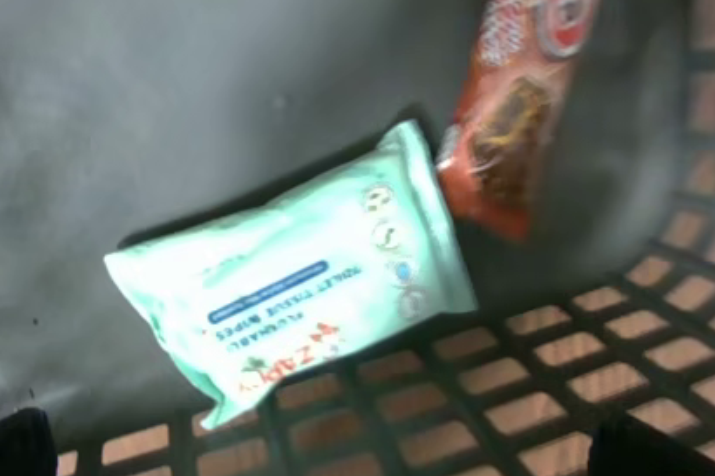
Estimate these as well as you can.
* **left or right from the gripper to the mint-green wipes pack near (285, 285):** left
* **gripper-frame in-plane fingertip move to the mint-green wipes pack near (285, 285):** 12 mm left, 35 mm down
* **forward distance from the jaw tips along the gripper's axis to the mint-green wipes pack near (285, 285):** 111 mm
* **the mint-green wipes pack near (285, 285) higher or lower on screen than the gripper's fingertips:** higher
